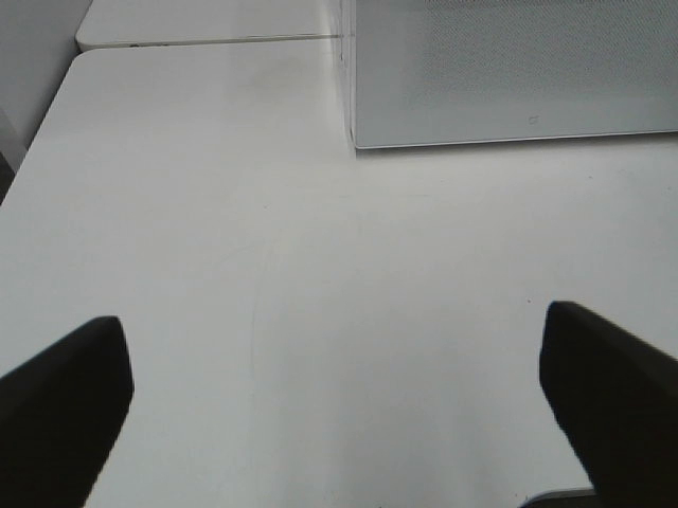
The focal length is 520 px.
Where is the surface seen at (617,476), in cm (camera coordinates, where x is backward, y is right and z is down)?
(-9.6, 5.1, 4.5)

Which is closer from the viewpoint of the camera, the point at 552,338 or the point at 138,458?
the point at 552,338

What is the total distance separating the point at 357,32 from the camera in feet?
1.45

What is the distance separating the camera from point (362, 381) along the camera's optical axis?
37.8cm

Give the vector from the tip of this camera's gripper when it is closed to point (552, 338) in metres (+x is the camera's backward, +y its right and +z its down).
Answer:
(0.004, 0.048, -0.008)

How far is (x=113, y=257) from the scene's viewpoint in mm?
461

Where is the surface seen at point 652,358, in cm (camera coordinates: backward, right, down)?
(-9.2, 5.5, 2.2)

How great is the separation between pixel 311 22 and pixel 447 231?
416 millimetres

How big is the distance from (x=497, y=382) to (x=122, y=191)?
0.39 meters

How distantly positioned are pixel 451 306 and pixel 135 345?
9.76 inches

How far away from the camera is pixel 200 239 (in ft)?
1.55

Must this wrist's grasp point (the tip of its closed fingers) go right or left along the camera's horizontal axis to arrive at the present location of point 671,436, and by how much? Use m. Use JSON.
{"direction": "right", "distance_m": 0.051}

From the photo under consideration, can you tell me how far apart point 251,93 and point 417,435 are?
1.423ft

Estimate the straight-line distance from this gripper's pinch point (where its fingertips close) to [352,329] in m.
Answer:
0.29

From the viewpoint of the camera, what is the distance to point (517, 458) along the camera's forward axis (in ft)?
1.12

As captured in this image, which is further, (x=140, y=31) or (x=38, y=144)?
(x=140, y=31)

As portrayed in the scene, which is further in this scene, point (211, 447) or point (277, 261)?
point (277, 261)

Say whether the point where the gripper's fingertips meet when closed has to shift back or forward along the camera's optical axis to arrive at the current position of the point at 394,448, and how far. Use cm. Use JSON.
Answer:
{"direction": "forward", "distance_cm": 22.5}

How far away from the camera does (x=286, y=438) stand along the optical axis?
352 mm

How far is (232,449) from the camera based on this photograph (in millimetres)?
348

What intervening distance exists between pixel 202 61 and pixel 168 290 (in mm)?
358

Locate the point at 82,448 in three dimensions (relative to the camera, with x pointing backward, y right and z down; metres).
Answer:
(-0.101, -0.049, 0.042)

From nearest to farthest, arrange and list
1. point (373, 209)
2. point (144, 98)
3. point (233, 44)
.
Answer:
point (373, 209) < point (144, 98) < point (233, 44)

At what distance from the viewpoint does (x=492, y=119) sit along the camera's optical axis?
0.52 metres

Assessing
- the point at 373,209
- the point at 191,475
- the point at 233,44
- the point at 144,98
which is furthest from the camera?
the point at 233,44

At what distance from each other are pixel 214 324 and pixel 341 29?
360 mm

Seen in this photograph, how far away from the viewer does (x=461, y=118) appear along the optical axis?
51.3 centimetres
